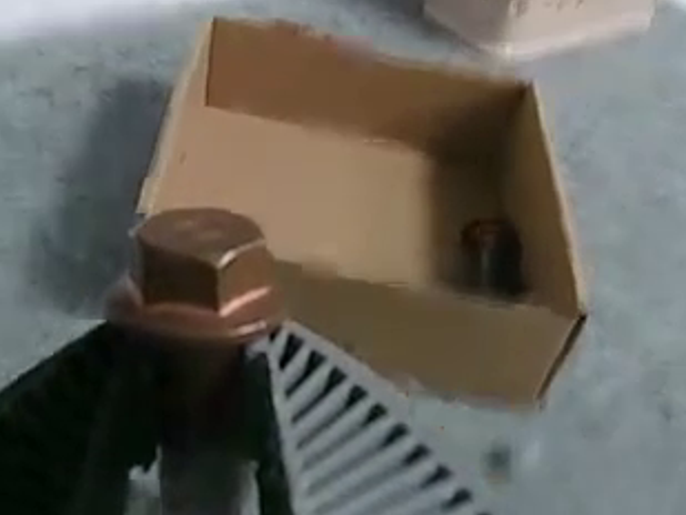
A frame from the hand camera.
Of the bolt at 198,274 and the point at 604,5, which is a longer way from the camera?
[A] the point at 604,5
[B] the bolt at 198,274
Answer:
[A]
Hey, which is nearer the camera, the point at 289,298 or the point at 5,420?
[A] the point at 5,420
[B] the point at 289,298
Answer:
[A]
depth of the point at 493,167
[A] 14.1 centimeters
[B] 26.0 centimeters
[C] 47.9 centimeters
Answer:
[C]
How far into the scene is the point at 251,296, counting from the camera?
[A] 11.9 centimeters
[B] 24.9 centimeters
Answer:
[A]
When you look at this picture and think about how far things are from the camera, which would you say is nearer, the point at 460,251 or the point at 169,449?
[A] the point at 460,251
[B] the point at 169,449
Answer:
[B]
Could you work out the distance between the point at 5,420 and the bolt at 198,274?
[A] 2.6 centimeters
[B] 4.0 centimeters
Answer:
[A]
